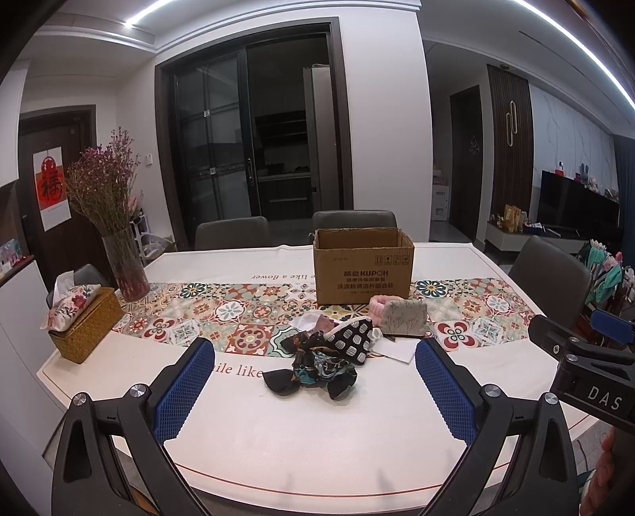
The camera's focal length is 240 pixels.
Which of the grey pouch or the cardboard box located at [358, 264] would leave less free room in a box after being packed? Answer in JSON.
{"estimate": "the cardboard box"}

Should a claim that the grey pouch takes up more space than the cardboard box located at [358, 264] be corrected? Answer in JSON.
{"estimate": "yes"}

